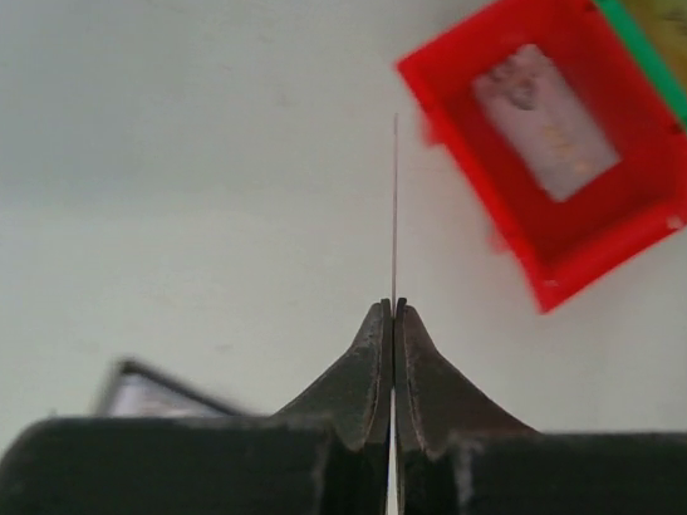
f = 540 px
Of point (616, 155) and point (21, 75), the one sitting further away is point (21, 75).
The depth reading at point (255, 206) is 41.2 cm.
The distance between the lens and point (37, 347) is 43.2 cm.
